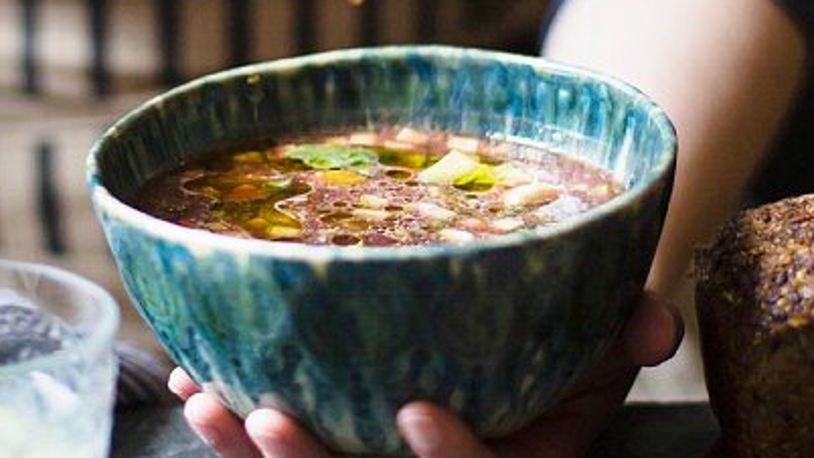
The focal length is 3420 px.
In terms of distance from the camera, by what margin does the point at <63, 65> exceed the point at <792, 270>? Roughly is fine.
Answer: 29 centimetres
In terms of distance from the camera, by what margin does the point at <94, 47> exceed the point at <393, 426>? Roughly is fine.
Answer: 31 centimetres
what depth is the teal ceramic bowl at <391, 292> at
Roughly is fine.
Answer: 79 centimetres
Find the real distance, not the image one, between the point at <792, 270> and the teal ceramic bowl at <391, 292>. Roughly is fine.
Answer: 11 centimetres
